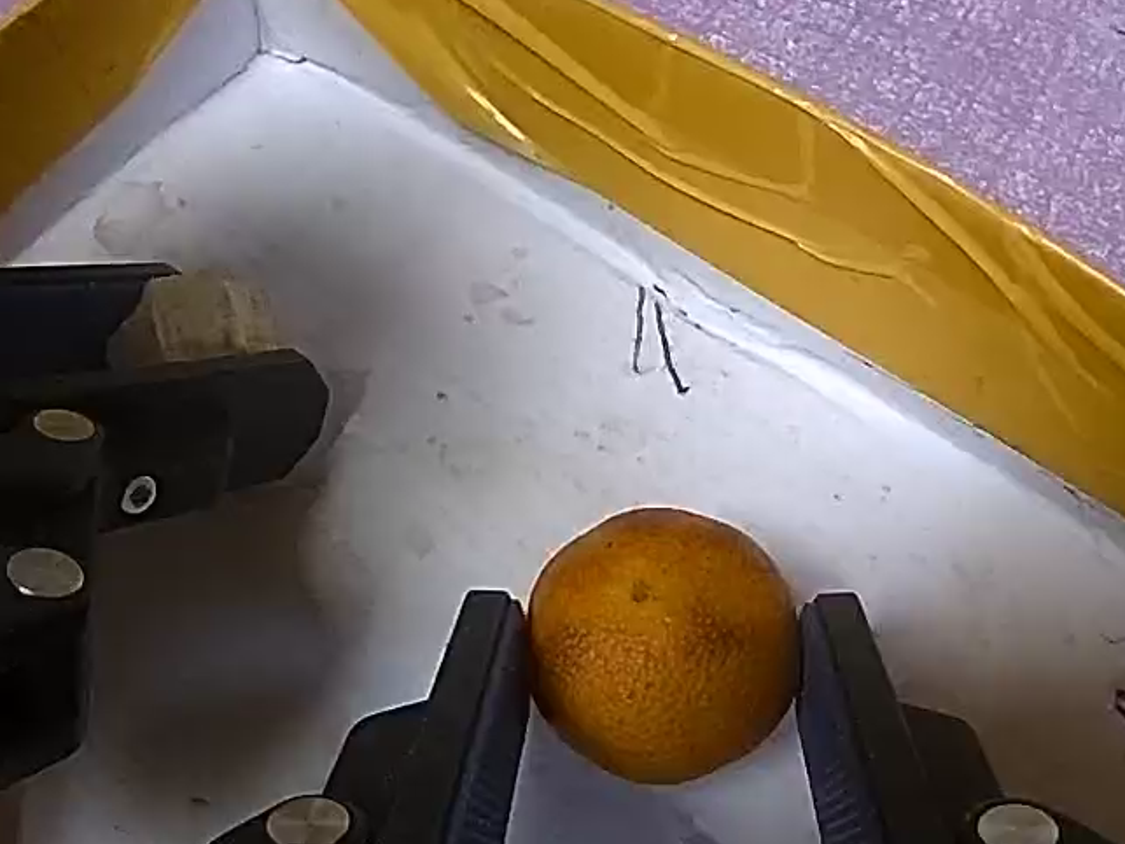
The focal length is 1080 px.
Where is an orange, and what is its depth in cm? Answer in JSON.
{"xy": [662, 618], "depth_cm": 10.6}
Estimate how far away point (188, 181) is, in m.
0.177
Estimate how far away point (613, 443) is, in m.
0.148
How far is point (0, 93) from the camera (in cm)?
15.2
